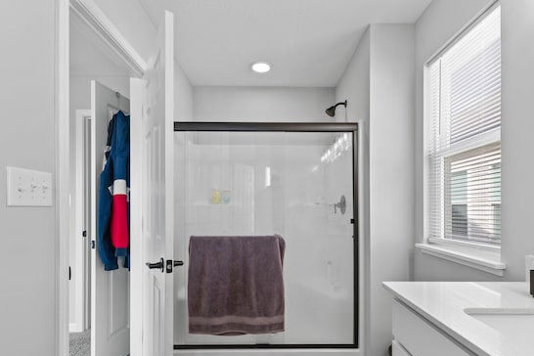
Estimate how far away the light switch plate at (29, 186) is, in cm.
107.5
